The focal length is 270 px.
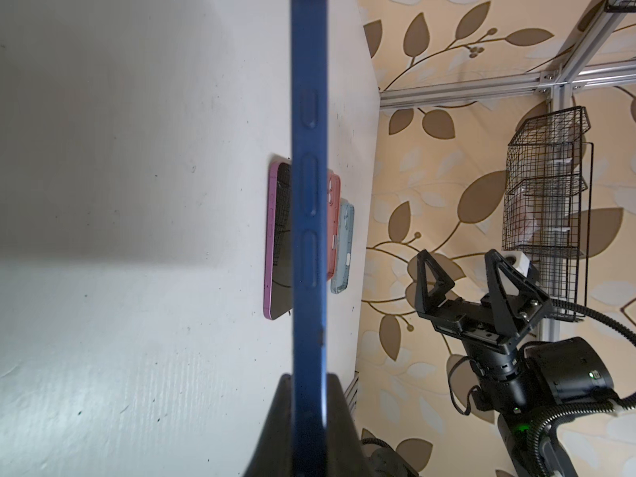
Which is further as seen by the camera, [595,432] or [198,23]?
[595,432]

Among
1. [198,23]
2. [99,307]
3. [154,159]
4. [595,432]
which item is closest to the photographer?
[99,307]

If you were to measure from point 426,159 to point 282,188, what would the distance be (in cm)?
61.1

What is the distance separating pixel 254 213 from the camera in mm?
234

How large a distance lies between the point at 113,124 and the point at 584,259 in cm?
83.2

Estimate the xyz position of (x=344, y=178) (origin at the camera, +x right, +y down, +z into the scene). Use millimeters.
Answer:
(45, -100, 475)

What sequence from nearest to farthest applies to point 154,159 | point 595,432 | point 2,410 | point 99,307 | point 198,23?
1. point 2,410
2. point 99,307
3. point 154,159
4. point 198,23
5. point 595,432

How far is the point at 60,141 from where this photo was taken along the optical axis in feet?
0.346

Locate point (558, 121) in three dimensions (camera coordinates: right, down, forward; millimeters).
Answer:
(543, -249, 621)

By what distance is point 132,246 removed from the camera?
0.137 meters

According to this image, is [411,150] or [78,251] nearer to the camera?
[78,251]

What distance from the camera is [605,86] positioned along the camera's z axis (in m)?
0.620

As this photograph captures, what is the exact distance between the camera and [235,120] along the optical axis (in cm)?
20.3

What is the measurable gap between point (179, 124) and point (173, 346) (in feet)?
0.421

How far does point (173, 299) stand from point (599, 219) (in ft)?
2.728

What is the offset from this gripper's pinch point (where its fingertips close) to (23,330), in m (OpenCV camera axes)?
(-0.111, -0.017, 0.004)

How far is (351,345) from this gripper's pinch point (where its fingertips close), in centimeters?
57.5

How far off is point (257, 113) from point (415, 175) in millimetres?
619

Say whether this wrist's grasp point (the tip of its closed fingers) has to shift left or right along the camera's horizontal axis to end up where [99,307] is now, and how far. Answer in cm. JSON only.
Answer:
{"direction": "left", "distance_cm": 10.2}

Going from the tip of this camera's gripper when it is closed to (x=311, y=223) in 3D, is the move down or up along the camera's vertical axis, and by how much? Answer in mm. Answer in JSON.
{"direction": "up", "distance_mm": 53}

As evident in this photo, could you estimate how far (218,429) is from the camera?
0.694 ft

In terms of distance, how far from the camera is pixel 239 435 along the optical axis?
0.238 m

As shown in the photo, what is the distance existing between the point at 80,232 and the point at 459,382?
0.780 metres

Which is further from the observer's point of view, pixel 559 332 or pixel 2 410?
pixel 559 332

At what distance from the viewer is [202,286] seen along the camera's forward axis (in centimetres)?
18.3

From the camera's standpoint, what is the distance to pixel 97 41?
11.5cm

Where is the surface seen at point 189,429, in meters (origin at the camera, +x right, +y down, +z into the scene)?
(-0.090, 0.124, 0.182)
